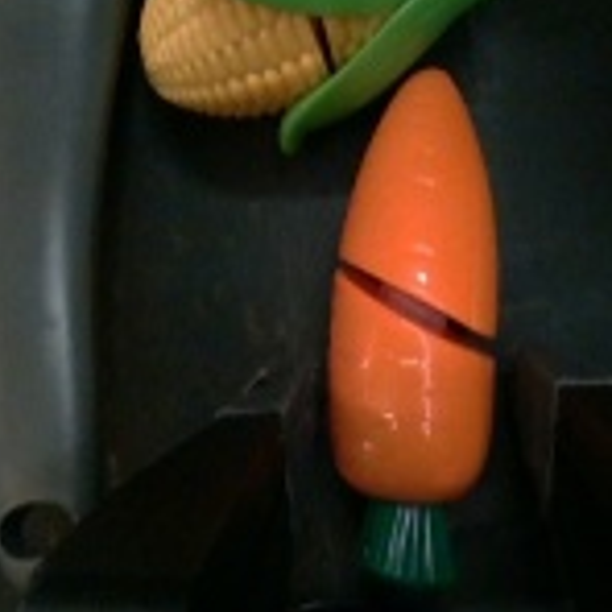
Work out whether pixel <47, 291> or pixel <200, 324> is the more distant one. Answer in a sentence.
That's pixel <200, 324>.
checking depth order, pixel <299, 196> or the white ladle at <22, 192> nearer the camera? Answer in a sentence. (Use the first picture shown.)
That's the white ladle at <22, 192>.
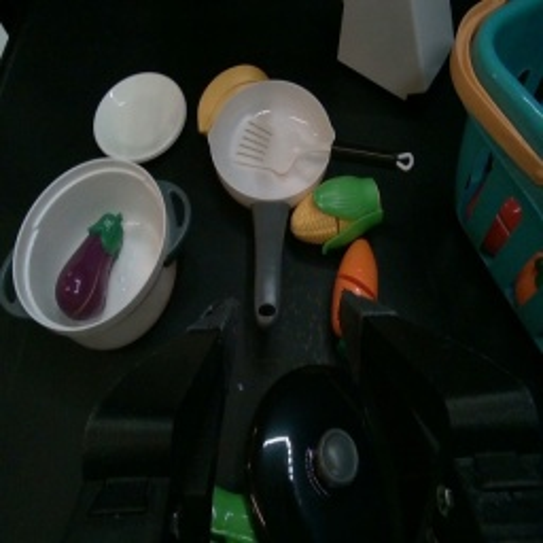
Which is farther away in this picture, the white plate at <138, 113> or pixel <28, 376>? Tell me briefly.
Probably the white plate at <138, 113>.
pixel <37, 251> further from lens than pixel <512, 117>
yes
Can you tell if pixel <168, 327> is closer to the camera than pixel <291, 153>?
yes
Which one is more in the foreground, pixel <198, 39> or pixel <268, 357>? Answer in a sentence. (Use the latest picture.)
It's pixel <268, 357>.
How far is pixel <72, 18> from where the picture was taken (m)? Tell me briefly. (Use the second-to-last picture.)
Close to 0.136 m.
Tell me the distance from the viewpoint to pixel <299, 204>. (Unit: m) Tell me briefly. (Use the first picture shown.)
Depth: 0.149 m.
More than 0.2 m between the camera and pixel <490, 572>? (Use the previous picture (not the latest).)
no
